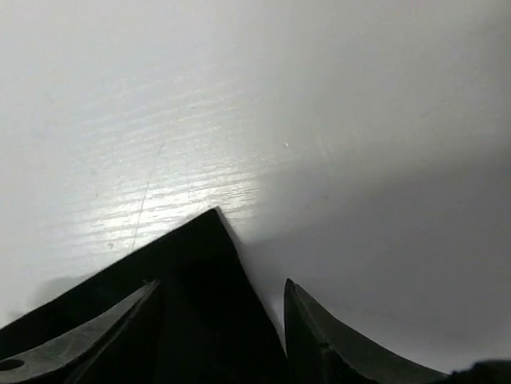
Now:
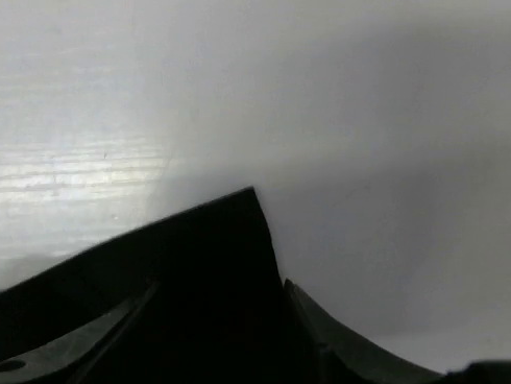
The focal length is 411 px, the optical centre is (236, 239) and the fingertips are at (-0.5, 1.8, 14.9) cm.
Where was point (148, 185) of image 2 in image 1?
[132, 215]
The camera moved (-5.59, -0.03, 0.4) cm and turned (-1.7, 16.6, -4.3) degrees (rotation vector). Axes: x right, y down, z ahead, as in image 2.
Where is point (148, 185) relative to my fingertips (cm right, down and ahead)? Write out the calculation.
Same point in image 1: (132, 215)
Lens distortion: small
Without the rotation = (132, 215) rotated by (1.7, -16.6, 4.3) degrees = (-6, 185)
Shift in x = -6 - 148 = -154 px
Pixels from centre = -6 - 236 = -242 px
Depth = (focal length * move right - pixels from centre * move ahead) / shift = (411 * (-5.59) - (-242) * 0.4) / (-154) = (-2297.49 - (-96.8)) / (-154) = -2200.69 / (-154) = 14.3 cm
Right of the camera = (x - centre x) * depth / focal length = (148 - 236) * 14.3 / 411 = -3.1 cm
Down from the camera = (y - centre y) * depth / focal length = (185 - 239) * 14.3 / 411 = -1.9 cm
From the fingertips = (right, down, depth) - fingertips = (-3.1, -1.9, 14.3) - (-0.5, 1.8, 14.9) = (-2.6, -3.7, -0.6) cm
Is that point where the fingertips would close? no
